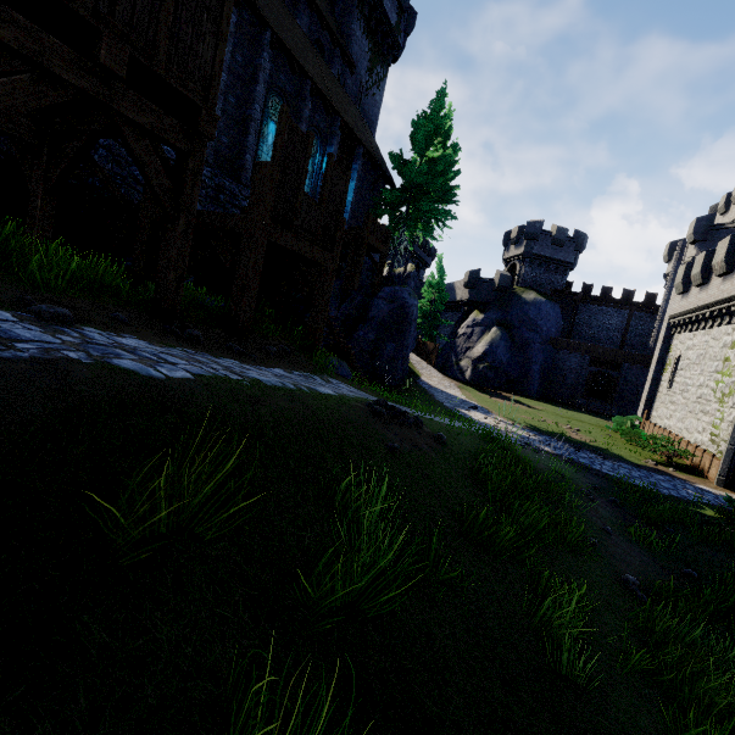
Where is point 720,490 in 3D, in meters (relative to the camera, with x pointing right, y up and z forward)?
(14.11, -4.91, 15.62)

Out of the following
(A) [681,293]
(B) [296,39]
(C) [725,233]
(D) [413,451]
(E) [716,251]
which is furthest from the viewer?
(C) [725,233]

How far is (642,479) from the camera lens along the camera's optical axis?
48.2 ft

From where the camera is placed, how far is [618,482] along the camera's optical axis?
512 inches

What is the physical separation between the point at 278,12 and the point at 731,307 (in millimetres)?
24575

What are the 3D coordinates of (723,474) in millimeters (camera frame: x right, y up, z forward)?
(14681, -4423, 16139)

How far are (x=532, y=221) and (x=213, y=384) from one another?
4349cm

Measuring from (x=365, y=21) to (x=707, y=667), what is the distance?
34.9m

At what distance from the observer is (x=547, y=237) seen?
40380 millimetres

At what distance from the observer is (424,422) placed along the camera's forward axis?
774cm

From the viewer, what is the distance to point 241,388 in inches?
150

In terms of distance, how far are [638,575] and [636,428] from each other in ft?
71.6

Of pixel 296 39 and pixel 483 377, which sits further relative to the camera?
pixel 483 377

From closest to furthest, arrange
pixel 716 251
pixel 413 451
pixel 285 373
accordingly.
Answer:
1. pixel 413 451
2. pixel 285 373
3. pixel 716 251

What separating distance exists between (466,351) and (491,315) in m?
4.67

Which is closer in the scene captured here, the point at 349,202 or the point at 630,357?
the point at 349,202

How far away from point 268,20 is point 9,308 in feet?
56.6

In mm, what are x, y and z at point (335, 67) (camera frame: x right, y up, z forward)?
(-2000, 18861, 24268)

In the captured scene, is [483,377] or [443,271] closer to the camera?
[483,377]

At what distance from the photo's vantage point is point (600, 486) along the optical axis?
11.8 meters

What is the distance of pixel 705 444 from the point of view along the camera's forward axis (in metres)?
18.7

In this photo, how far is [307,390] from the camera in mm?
5170

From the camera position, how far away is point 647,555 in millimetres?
8080
